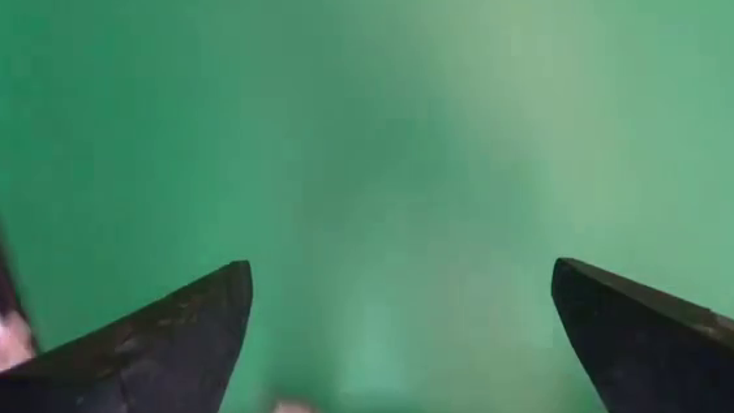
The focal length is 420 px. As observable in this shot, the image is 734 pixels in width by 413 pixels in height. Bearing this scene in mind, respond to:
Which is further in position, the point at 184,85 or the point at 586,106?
the point at 184,85

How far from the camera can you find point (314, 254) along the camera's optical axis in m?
0.209

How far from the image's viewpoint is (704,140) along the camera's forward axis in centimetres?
17.5

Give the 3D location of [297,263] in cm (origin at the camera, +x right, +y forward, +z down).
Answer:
(-3.4, 21.1, 2.9)

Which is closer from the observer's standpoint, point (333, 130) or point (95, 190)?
point (333, 130)

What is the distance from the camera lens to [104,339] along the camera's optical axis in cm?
6.3

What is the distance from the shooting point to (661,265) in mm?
185

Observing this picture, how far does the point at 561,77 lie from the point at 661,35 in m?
0.041

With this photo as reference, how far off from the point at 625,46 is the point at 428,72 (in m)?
0.081

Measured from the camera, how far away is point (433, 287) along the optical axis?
0.663 feet

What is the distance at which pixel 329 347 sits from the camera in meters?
0.215

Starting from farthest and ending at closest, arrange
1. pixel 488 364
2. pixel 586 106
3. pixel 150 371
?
pixel 488 364
pixel 586 106
pixel 150 371

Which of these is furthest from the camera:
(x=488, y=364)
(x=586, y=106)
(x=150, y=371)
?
(x=488, y=364)

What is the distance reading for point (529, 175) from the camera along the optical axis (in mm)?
188

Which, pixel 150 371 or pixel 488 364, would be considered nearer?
pixel 150 371

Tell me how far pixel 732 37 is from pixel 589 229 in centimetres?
9.2

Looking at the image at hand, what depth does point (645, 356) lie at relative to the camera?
0.079m

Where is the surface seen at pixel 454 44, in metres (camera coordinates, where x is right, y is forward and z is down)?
(0.038, 0.184, -0.070)

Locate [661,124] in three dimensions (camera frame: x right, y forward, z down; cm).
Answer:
(12.3, 17.6, -3.4)

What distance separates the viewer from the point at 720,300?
0.601 ft

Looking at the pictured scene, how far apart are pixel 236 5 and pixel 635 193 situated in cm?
19.8

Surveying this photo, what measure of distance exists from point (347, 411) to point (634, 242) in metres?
0.160
